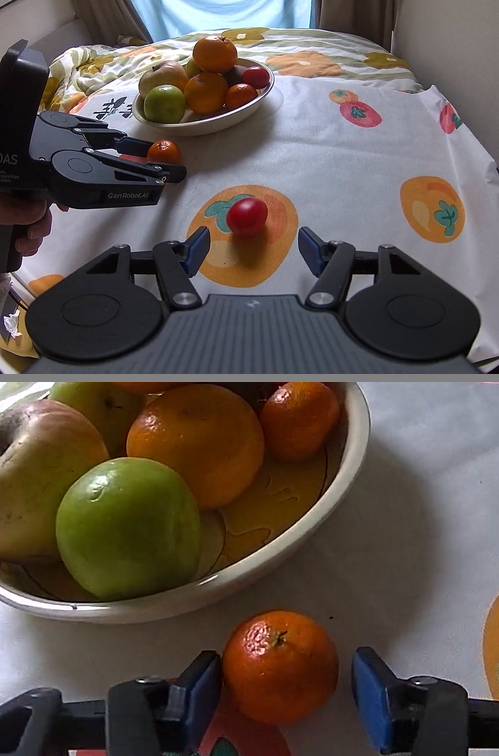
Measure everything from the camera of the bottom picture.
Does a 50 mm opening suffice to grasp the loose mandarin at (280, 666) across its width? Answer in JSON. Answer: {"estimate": true}
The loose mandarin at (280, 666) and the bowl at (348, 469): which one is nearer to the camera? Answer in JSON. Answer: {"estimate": "loose mandarin"}
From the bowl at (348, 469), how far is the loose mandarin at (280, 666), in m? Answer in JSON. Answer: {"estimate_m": 0.081}
